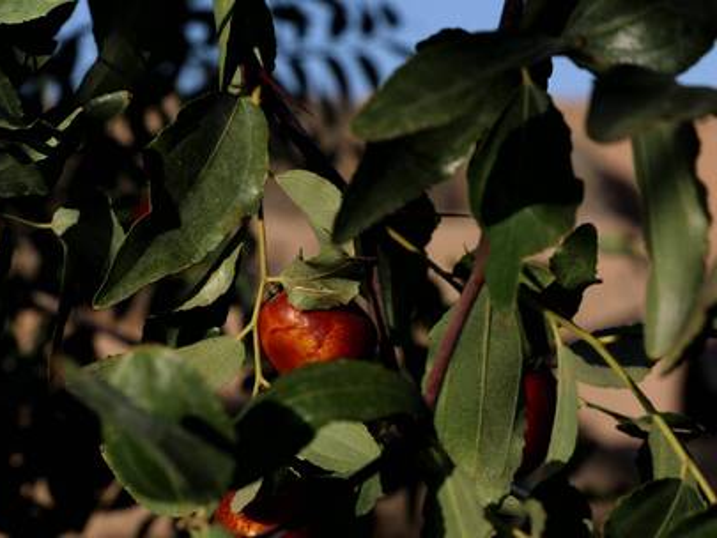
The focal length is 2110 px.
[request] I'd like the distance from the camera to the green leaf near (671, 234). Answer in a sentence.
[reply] In camera coordinates, the green leaf near (671, 234) has a depth of 0.368 metres.
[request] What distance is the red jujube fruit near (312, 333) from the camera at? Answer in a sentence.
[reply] The red jujube fruit near (312, 333) has a depth from the camera of 0.462 metres.
